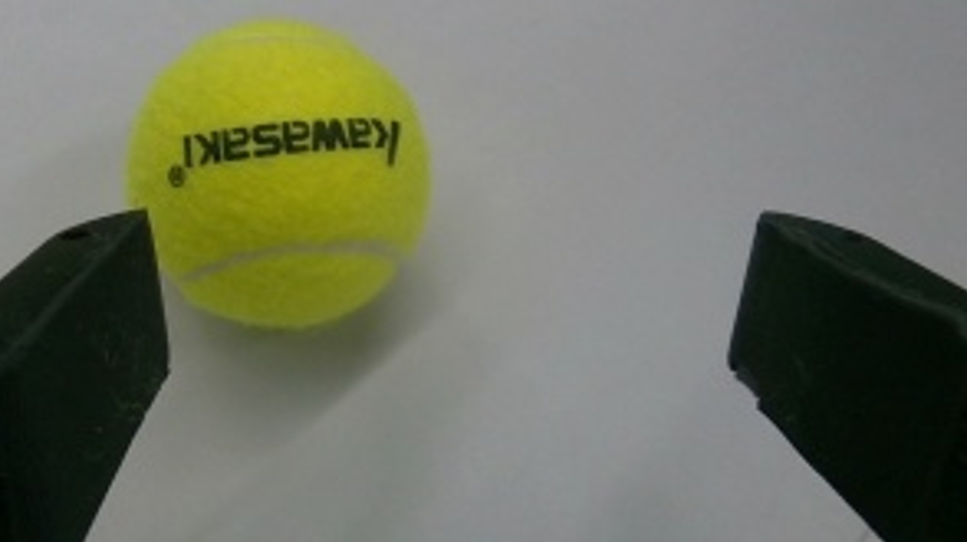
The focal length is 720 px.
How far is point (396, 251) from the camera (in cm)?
15.2
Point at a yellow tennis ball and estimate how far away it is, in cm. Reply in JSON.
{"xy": [277, 172], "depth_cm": 13.1}
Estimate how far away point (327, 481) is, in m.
0.165
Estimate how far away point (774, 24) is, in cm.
26.9
